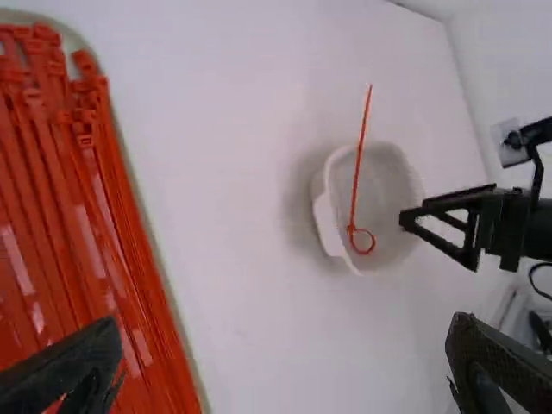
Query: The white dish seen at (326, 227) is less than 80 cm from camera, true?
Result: Yes.
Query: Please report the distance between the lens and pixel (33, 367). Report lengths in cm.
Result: Around 6.5 cm.
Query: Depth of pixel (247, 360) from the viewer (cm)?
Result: Pixel (247, 360) sits about 28.2 cm away.
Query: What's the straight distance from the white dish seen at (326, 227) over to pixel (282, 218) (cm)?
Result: I get 4.8 cm.
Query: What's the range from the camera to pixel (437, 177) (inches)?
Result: Looks like 24.8 in.
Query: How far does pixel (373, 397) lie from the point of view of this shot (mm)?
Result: About 387 mm from the camera.
